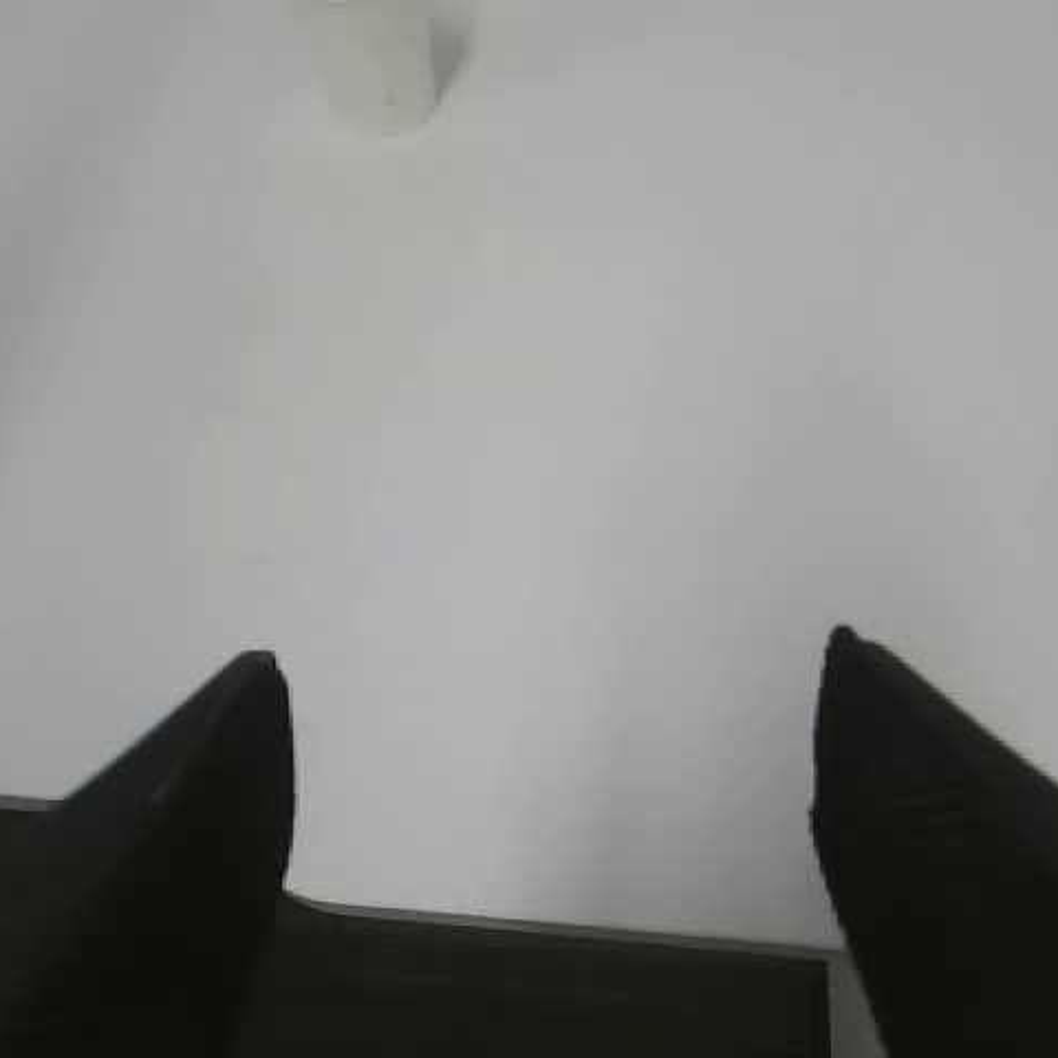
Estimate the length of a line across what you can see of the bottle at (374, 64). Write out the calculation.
Physical size ≈ 5.3 cm
Opposite edges: (318, 70), (430, 59)
Size in the image = √((430 - 318)² + (70 - 59)²) = 113 px
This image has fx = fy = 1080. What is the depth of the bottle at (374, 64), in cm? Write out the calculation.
Distance from the camera = focal length · physical size / size in the image = 1080 · 5.3 / 113 = 50.7 cm
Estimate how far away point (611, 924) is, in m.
0.33
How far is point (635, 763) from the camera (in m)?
0.36
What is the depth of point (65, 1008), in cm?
6.9
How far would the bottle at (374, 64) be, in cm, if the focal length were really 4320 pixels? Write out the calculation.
Distance from the camera = focal length · physical size / size in the image = 4320 · 5.3 / 113 = 202.6 cm
